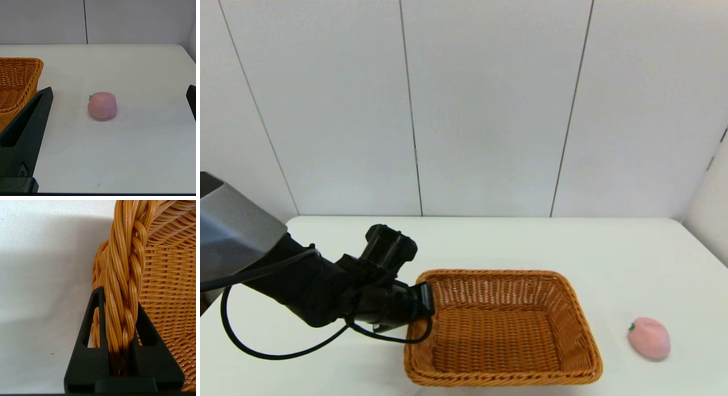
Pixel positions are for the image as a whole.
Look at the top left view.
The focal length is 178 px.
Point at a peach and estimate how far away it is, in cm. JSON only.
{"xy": [101, 105], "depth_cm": 38.1}
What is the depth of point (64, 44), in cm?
68.6
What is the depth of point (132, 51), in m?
0.629
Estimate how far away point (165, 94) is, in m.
0.456
